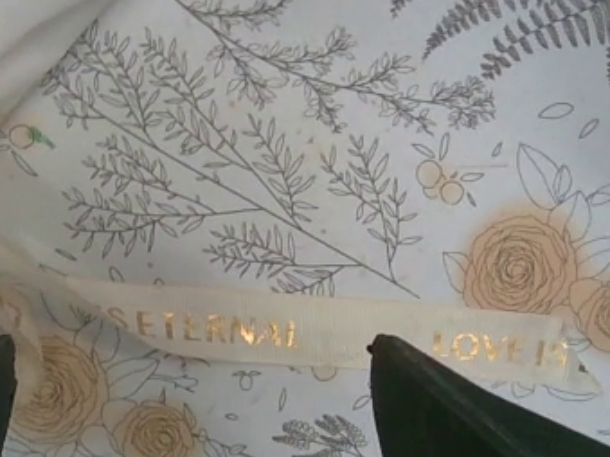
(1) Give me the depth of the point at (x=351, y=447). Answer in cm.
Solution: Around 25.7 cm.
(2) Estimate how far from the lens the point at (x=137, y=366) is. Answer in cm.
Solution: Around 24.0 cm.
(3) distance from camera to the point at (x=447, y=348)? Answer in cm.
Solution: Around 26.1 cm.
